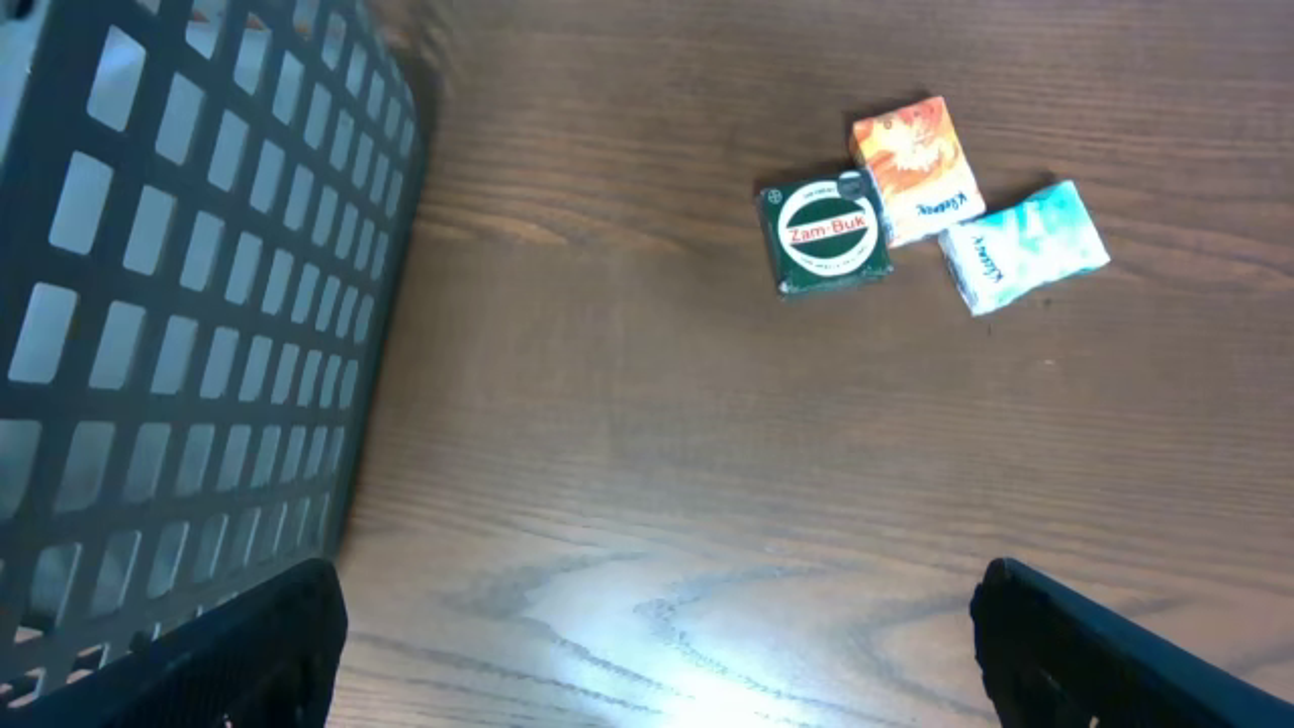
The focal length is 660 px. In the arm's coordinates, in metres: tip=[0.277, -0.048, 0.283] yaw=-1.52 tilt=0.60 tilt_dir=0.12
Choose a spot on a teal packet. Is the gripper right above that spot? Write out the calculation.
Teal packet: pixel (1026, 245)
Going straight down, the gripper lands at: (672, 496)
Gap right in the image ≈ 0.191 m
Gap up in the image ≈ 0.138 m
Image right, in the arm's axes = (cos(yaw), sin(yaw)) = (cos(-1.52), sin(-1.52)) = (0.051, -0.999)
Image up, in the arm's axes = (-sin(yaw), cos(yaw)) = (0.999, 0.051)
Move = gap right × image right + gap up × image up = 0.191 × (0.051, -0.999) + 0.138 × (0.999, 0.051) = (0.148, -0.184) m
New position = tip + move = (0.277, -0.048) + (0.148, -0.184) = (0.425, -0.232) m
Distance to move = √(0.148² + (-0.184)²) = 0.236 m
Lined up (within 0.02 m)? 0.236 ≥ 0.02, so no
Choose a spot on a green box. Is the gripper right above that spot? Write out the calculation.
Green box: pixel (819, 213)
Going straight down, the gripper lands at: (672, 496)
Gap right in the image ≈ 0.082 m
Gap up in the image ≈ 0.161 m
Image right, in the arm's axes = (cos(yaw), sin(yaw)) = (cos(-1.52), sin(-1.52)) = (0.051, -0.999)
Image up, in the arm's axes = (-sin(yaw), cos(yaw)) = (0.999, 0.051)
Move = gap right × image right + gap up × image up = 0.082 × (0.051, -0.999) + 0.161 × (0.999, 0.051) = (0.165, -0.074) m
New position = tip + move = (0.277, -0.048) + (0.165, -0.074) = (0.442, -0.122) m
Distance to move = √(0.165² + (-0.074)²) = 0.181 m
Lined up (within 0.02 m)? 0.181 ≥ 0.02, so no
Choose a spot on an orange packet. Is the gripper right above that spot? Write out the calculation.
Orange packet: pixel (904, 144)
Going straight down, the gripper lands at: (672, 496)
Gap right in the image ≈ 0.130 m
Gap up in the image ≈ 0.201 m
Image right, in the arm's axes = (cos(yaw), sin(yaw)) = (cos(-1.52), sin(-1.52)) = (0.051, -0.999)
Image up, in the arm's axes = (-sin(yaw), cos(yaw)) = (0.999, 0.051)
Move = gap right × image right + gap up × image up = 0.130 × (0.051, -0.999) + 0.201 × (0.999, 0.051) = (0.207, -0.120) m
New position = tip + move = (0.277, -0.048) + (0.207, -0.120) = (0.484, -0.168) m
Distance to move = √(0.207² + (-0.120)²) = 0.239 m
Lined up (within 0.02 m)? 0.239 ≥ 0.02, so no
